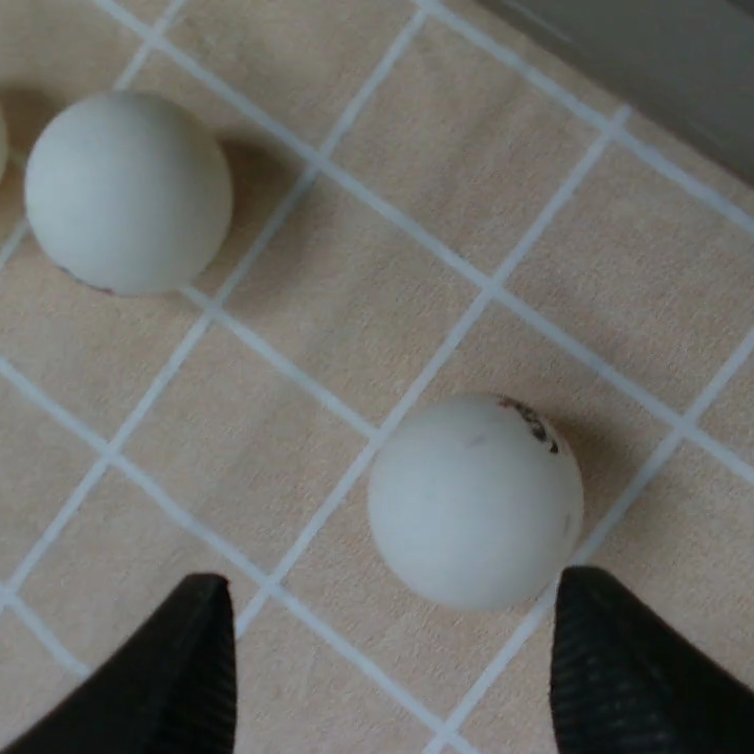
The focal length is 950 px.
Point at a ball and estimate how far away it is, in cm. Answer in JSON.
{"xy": [474, 474], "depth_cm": 16.4}
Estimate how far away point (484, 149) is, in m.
0.20
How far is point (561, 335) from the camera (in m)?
0.20
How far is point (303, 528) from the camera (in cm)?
20.6
